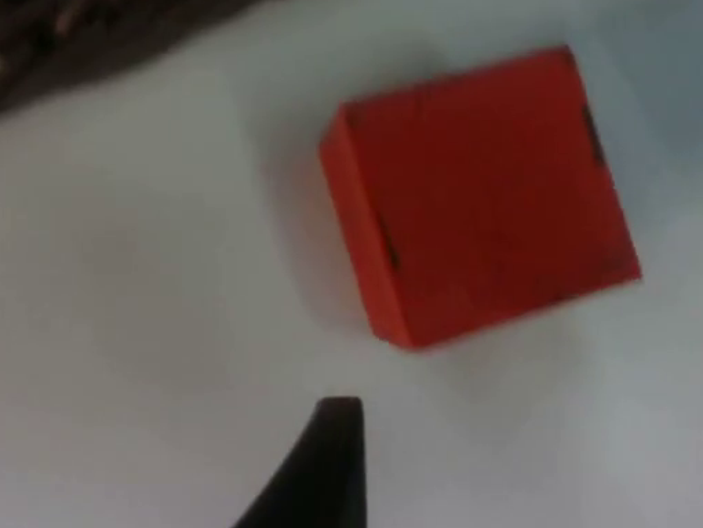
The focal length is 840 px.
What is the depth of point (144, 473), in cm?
19.7
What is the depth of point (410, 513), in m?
0.21
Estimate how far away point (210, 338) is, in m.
0.20
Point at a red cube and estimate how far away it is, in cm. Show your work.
Location: (477, 195)
Endpoints: (436, 79), (512, 319)
Size in pixels = √((512 − 436)² + (319 − 79)²) = 252 px
Physical size ≈ 4.9 cm
Distance = focal length × physical size / size in pixels = 840 × 4.9 / 252 = 16.3 cm
